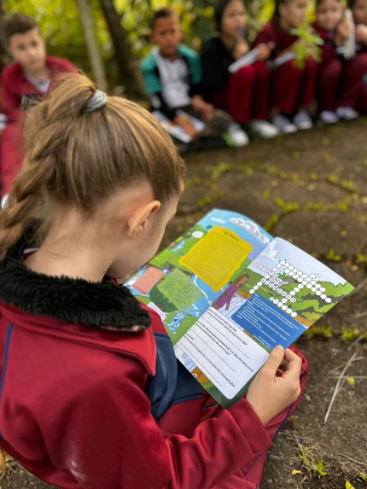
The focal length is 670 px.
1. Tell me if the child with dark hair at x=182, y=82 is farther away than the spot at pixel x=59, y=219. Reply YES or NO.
YES
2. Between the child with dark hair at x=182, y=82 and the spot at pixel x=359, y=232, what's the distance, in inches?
64.3 inches
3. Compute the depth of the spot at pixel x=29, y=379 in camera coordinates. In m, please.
1.266 metres
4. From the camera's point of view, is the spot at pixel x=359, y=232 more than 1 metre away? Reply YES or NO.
YES
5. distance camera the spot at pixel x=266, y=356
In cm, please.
158.1 centimetres
